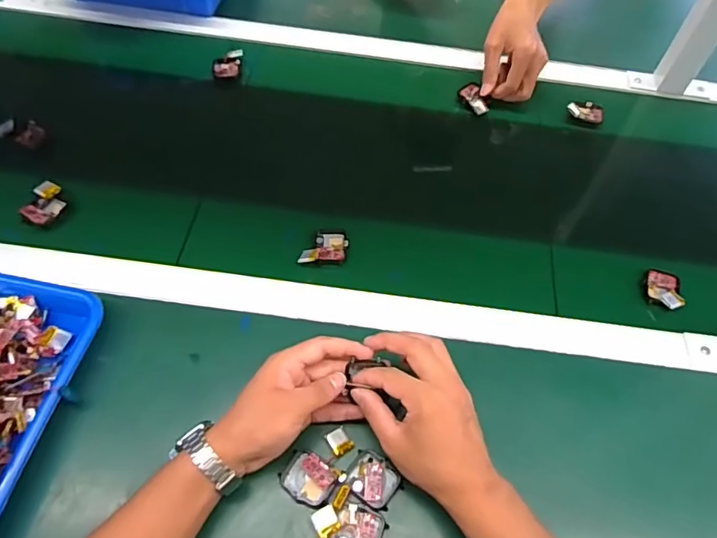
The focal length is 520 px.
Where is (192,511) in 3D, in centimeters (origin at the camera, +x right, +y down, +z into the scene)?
(-12.2, 18.0, 38.7)

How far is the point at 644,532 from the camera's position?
0.422 meters

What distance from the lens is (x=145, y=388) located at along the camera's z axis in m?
0.519

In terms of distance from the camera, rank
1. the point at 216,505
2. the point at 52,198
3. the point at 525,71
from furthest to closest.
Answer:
the point at 525,71
the point at 52,198
the point at 216,505

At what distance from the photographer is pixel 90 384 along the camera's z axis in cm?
48.9

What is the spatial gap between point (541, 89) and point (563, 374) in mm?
408

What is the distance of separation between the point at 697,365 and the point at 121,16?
2.923 ft

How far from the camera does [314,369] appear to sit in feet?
1.463

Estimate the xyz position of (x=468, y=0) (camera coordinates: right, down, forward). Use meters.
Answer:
(0.220, -0.531, 1.026)

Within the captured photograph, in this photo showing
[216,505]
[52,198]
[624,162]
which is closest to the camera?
[216,505]

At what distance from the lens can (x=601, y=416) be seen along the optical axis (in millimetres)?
465

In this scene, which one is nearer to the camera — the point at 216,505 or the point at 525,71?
the point at 216,505

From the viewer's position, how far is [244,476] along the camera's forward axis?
0.431 meters

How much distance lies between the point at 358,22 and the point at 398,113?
1.389 feet

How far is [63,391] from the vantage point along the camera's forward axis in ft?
1.497

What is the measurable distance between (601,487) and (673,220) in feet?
1.921

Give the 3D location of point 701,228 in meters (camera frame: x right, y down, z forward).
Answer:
(0.558, -0.066, 0.810)

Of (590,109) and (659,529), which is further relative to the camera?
(590,109)

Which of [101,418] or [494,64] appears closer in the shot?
[101,418]

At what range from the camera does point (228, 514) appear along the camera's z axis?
1.376 feet

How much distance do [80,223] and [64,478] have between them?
277 millimetres

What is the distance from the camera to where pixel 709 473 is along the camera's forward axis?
443mm

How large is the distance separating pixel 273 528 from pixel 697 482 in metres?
0.373
